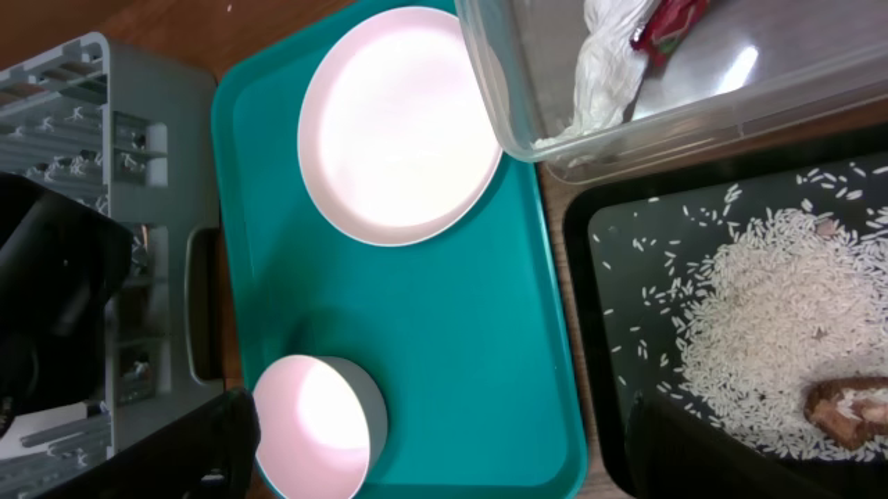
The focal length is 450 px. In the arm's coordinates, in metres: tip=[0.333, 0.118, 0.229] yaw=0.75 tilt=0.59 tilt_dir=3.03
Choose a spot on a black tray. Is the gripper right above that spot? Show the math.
Black tray: pixel (852, 478)
Where the gripper would land: (577, 302)
Error right in the image ≈ 0.146 m
Error up in the image ≈ -0.088 m
Image right, in the arm's axes = (cos(yaw), sin(yaw)) = (cos(0.75), sin(0.75)) = (0.732, 0.682)
Image up, in the arm's axes = (-sin(yaw), cos(yaw)) = (-0.682, 0.732)
Move = error right * image right + error up * image up = 0.146 * (0.732, 0.682) + (-0.088) * (-0.682, 0.732) = (0.167, 0.035) m
New position = tip + move = (0.333, 0.118) + (0.167, 0.035) = (0.500, 0.153) m
Length of the move = sqrt(0.167^2 + 0.035^2) = 0.171 m
Lined up (within 0.02 m)? 0.171 >= 0.02, so no
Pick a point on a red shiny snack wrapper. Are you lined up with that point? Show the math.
Red shiny snack wrapper: pixel (670, 35)
Where the gripper would land: (577, 302)
Error right in the image ≈ 0.055 m
Error up in the image ≈ 0.163 m
Image right, in the arm's axes = (cos(yaw), sin(yaw)) = (cos(0.75), sin(0.75)) = (0.732, 0.682)
Image up, in the arm's axes = (-sin(yaw), cos(yaw)) = (-0.682, 0.732)
Move = error right * image right + error up * image up = 0.055 * (0.732, 0.682) + 0.163 * (-0.682, 0.732) = (-0.071, 0.157) m
New position = tip + move = (0.333, 0.118) + (-0.071, 0.157) = (0.262, 0.275) m
Length of the move = sqrt((-0.071)^2 + 0.157^2) = 0.172 m
Lined up (within 0.02 m)? 0.172 >= 0.02, so no
